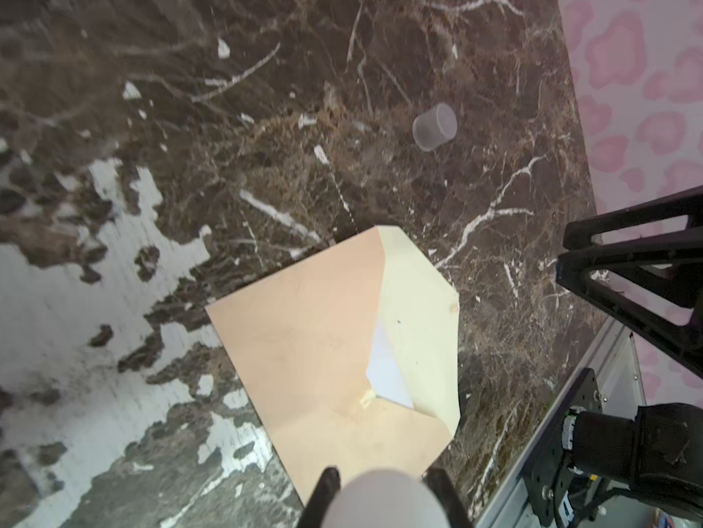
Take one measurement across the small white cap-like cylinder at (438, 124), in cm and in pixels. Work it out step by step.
Real size ≈ 3.4 cm
Opposite edges: (415, 139), (455, 115)
Size in pixels = sqrt((455 - 415)^2 + (139 - 115)^2) = 47 px
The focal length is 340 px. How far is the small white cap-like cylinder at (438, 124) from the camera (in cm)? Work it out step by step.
Distance from the camera = focal length * real size / size in pixels = 340 * 3.4 / 47 = 24.6 cm
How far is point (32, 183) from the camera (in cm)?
12.9
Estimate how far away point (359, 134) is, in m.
0.23
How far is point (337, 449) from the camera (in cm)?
20.6
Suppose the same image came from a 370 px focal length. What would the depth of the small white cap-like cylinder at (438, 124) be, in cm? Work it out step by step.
Distance from the camera = focal length * real size / size in pixels = 370 * 3.4 / 47 = 26.8 cm
